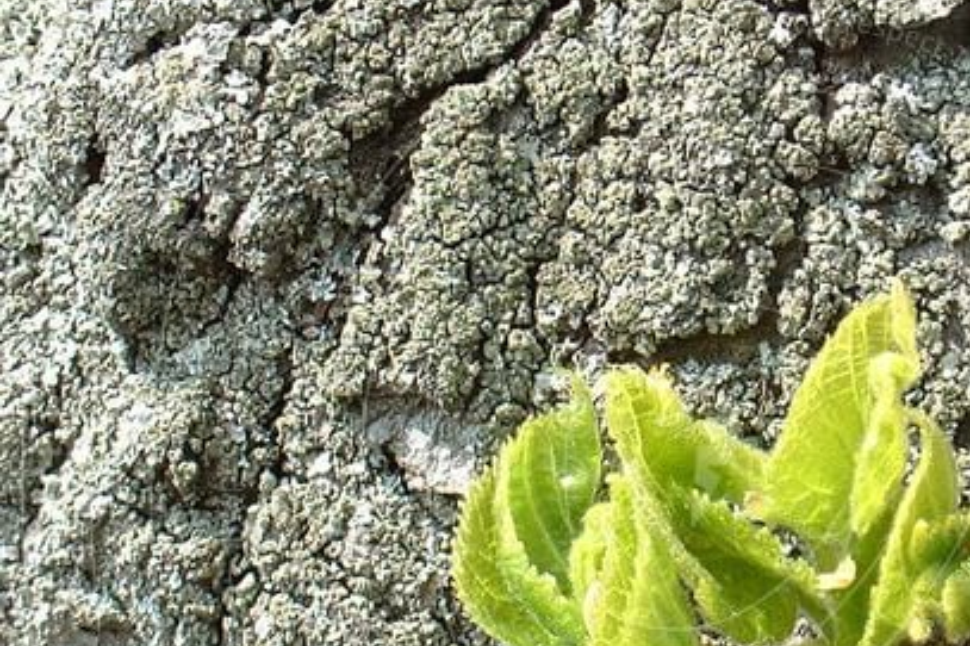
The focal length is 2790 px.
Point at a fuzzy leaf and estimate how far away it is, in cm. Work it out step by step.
Position in the image: (847, 430)
Edge pixels: (809, 544), (897, 284)
Apparent span = √((897 − 809)² + (544 − 284)²) = 274 px
Actual span ≈ 2.6 cm
Depth = focal length × actual span ÷ apparent span = 2790 × 2.6 ÷ 274 = 26.5 cm
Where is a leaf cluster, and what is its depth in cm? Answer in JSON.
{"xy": [749, 537], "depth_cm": 26.9}
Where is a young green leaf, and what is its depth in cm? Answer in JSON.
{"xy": [530, 532], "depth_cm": 27.6}
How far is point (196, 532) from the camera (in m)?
0.296
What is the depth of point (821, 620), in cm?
27.5
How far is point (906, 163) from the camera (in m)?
0.293
